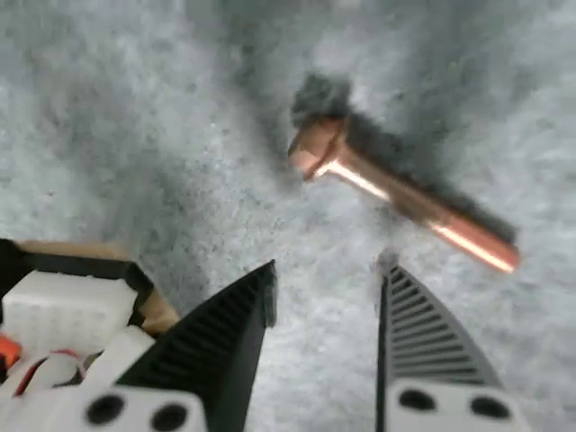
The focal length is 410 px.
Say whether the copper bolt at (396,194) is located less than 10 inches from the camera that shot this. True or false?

True

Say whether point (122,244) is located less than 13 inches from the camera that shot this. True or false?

True

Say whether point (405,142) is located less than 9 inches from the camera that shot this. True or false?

True

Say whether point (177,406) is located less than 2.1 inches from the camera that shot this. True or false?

False

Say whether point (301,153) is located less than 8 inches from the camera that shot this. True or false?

True

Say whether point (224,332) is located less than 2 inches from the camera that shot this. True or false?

False

